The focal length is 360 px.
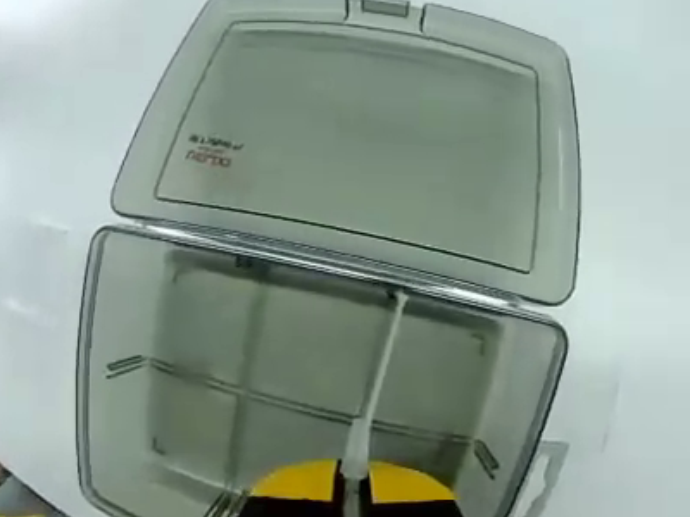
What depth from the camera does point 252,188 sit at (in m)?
0.12

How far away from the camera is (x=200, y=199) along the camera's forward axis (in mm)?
122

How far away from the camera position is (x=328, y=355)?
0.470ft

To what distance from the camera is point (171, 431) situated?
14.3 cm

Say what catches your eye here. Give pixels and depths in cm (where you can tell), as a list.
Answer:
- thin divider (382, 373): 14.1 cm
- storage box (309, 397): 14.2 cm
- white worktop (656, 190)
- clear box (126, 379)

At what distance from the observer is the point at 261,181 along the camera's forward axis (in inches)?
4.86

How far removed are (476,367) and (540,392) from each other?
0.141 feet

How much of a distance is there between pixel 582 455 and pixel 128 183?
23.4 cm

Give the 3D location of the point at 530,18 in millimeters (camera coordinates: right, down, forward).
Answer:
(104, -140, 153)

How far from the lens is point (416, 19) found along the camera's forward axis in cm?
13.0

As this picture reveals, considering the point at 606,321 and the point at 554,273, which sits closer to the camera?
the point at 554,273

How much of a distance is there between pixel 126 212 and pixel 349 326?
0.10m

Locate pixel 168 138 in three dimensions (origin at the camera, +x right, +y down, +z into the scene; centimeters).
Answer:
(-6.8, -4.8, 12.5)

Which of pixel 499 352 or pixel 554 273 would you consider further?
pixel 499 352

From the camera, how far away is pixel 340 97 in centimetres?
13.1

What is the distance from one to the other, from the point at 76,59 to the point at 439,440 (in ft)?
1.03

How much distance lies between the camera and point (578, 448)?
0.13 m

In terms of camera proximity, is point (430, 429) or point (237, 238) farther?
point (430, 429)
